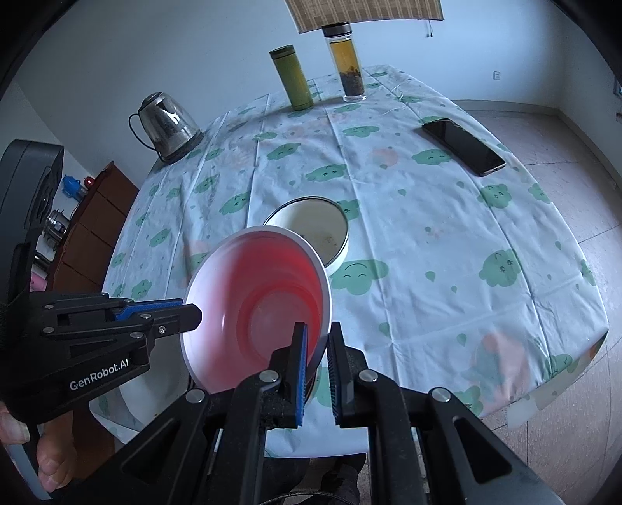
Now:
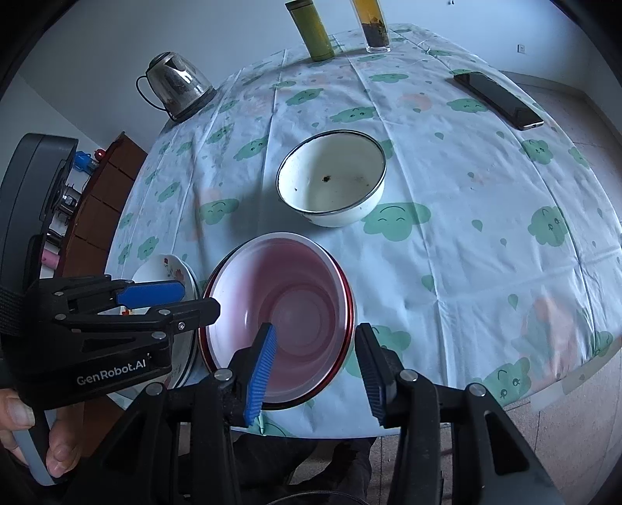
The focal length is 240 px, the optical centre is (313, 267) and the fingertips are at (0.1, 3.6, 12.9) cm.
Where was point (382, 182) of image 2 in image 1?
[347, 242]
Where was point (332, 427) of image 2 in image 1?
[309, 447]
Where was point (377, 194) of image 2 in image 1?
[343, 253]
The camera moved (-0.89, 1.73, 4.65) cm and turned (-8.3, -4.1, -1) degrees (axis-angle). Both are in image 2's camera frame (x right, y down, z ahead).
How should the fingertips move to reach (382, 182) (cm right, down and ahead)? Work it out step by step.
Same point in image 1: (347, 242)
Lens distortion: too large to triangulate
Depth ≈ 18.5 cm
Right of the camera ≈ 5.8 cm
Down from the camera ≈ -7.1 cm
From the fingertips = (right, down, depth) - fingertips = (5.8, -7.1, 18.5) - (0.1, 3.6, 12.9) = (5.7, -10.7, 5.6) cm
Between the fingers? no
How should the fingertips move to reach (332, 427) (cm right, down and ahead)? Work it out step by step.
Same point in image 1: (309, 447)
Lens distortion: too large to triangulate
Depth ≈ 16.9 cm
Right of the camera ≈ 1.6 cm
Down from the camera ≈ 13.5 cm
From the fingertips = (right, down, depth) - fingertips = (1.6, 13.5, 16.9) - (0.1, 3.6, 12.9) = (1.5, 9.9, 4.0) cm
Between the fingers? no
